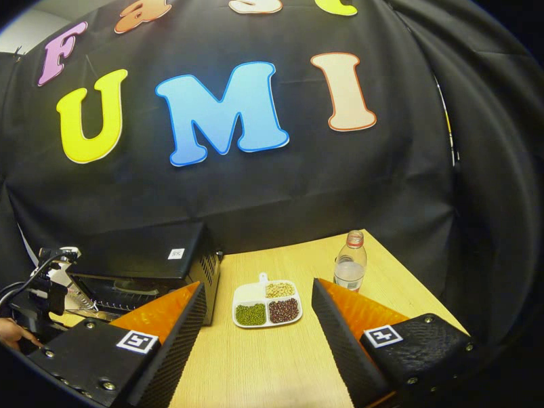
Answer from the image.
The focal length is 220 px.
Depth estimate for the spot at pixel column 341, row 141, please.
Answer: About 601 mm
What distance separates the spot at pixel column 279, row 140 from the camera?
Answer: About 580 mm
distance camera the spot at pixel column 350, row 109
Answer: About 568 mm
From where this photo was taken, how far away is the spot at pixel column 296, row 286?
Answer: About 525 mm
